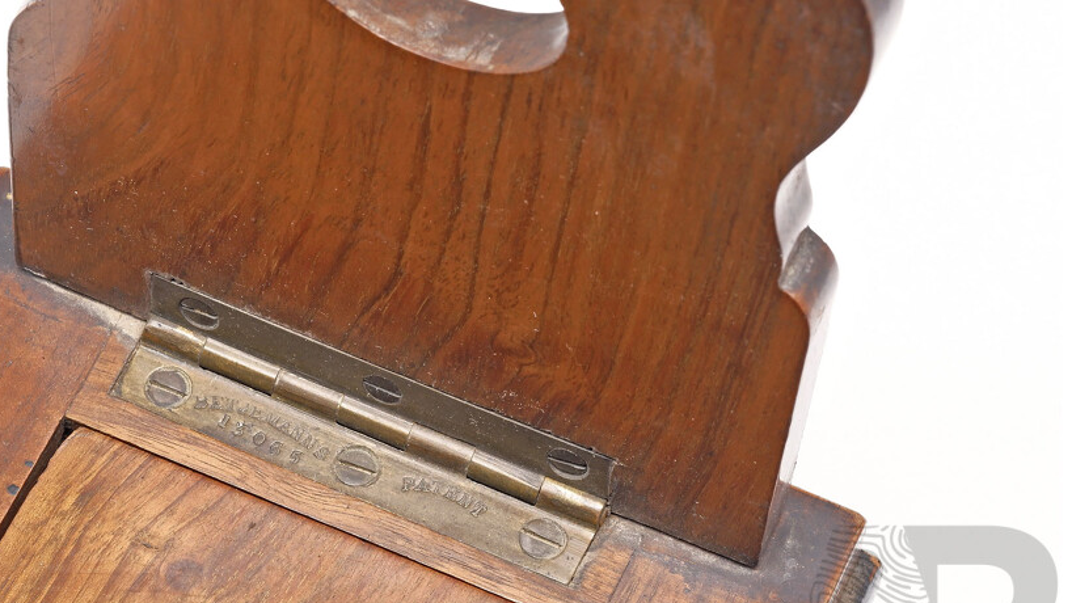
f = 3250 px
Measure the hinge plate @ x=366, y=433 for me, longest side.
6.5 centimeters
